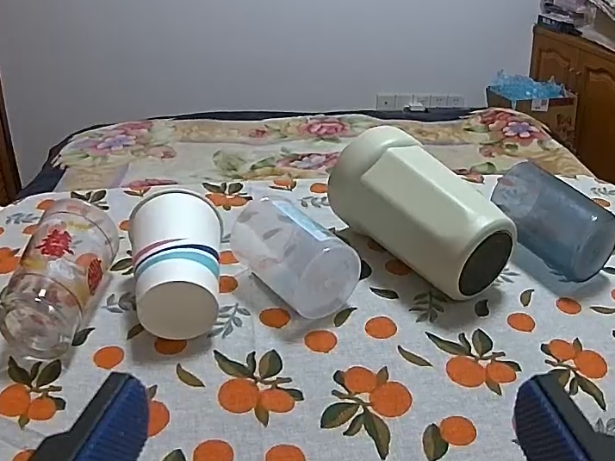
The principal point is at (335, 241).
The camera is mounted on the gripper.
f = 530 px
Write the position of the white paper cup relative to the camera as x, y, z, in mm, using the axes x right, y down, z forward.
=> (-104, -6, 334)
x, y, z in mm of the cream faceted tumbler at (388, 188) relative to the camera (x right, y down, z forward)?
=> (40, -35, 384)
